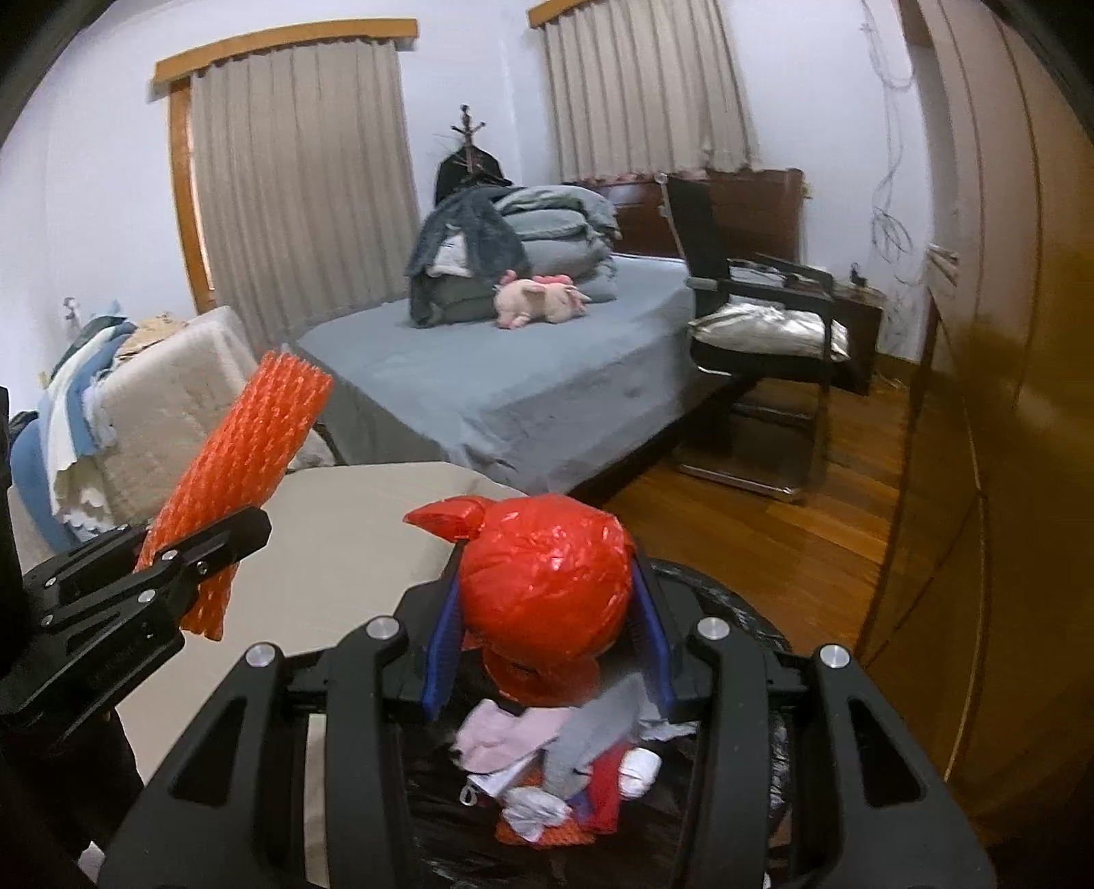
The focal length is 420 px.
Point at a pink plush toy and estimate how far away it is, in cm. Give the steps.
Location: (522, 301)
Edge pixels: (494, 299), (588, 299)
Apparent size = 588 - 494 = 94 px
True size ≈ 31.0 cm
Depth = focal length · true size / apparent size = 420 · 31.0 / 94 = 138.5 cm
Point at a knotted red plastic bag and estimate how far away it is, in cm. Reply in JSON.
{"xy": [545, 566], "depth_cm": 9.8}
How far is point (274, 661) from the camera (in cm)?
6.2
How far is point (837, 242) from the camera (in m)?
1.582
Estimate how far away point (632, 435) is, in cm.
117.3
